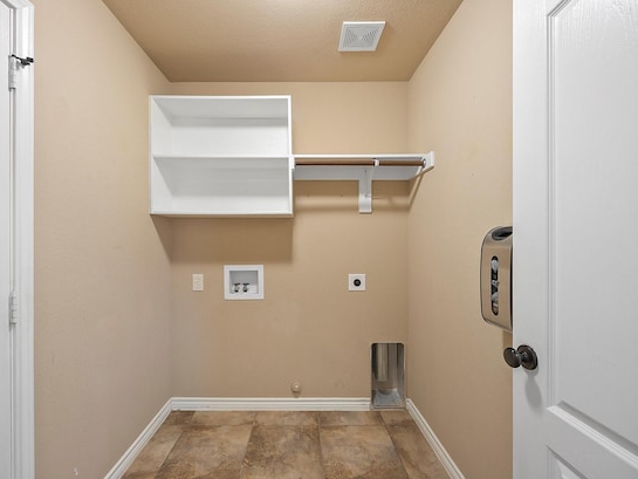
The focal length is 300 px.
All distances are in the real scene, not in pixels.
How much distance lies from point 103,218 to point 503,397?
2.02 metres

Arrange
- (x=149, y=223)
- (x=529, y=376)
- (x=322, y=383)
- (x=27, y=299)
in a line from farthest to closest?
(x=322, y=383) → (x=149, y=223) → (x=27, y=299) → (x=529, y=376)

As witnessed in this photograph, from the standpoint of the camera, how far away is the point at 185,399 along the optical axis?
90.9 inches

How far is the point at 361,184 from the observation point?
2.35 m

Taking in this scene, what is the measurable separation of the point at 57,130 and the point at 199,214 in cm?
96

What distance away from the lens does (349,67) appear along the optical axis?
2.18m

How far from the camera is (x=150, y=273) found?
1.99 metres

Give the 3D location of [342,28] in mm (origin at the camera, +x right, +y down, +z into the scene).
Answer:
(127, -1199, 1752)

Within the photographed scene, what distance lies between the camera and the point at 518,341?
3.05 ft

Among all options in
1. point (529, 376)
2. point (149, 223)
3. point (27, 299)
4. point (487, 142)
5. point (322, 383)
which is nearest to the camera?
point (529, 376)

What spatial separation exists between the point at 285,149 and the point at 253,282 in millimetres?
1078

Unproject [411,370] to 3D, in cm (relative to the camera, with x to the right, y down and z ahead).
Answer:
(69, 99, 234)

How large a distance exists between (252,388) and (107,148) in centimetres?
192

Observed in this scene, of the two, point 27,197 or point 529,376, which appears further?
point 27,197

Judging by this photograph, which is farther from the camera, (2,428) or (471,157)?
(471,157)

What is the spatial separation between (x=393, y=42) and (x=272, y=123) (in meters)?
0.97

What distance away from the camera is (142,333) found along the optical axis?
1895 mm

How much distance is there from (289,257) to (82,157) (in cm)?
143

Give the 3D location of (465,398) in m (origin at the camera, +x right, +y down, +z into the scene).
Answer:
(0.73, 0.80, 1.58)

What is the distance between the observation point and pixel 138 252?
72.6 inches

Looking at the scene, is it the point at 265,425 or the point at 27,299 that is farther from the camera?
the point at 265,425

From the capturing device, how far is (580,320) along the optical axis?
2.43ft

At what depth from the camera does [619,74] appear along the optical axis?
652mm
